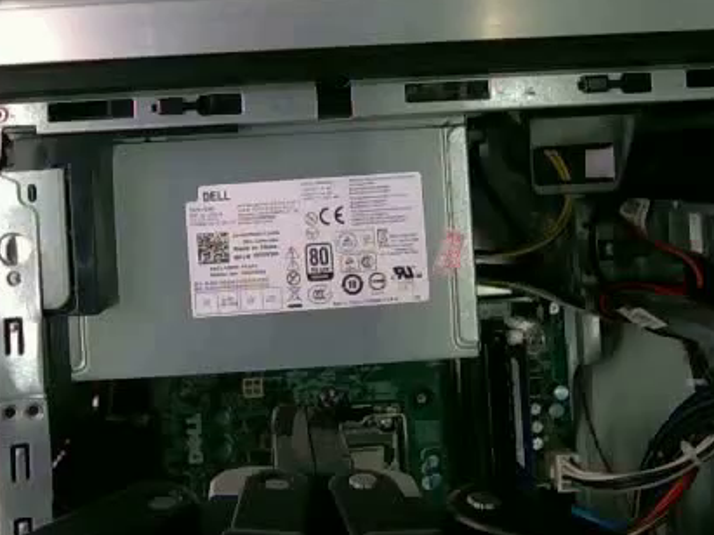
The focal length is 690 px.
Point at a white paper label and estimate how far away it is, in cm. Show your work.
Pixel: (329, 242)
Edge pixels: (187, 253), (425, 236)
Span in the image = √((425 - 187)² + (253 - 236)²) = 239 px
Actual span ≈ 7.8 cm
Distance = focal length · actual span / span in the image = 690 · 7.8 / 239 = 22.5 cm
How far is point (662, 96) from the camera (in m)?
0.221
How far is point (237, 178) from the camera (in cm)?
22.4
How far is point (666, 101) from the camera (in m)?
0.221
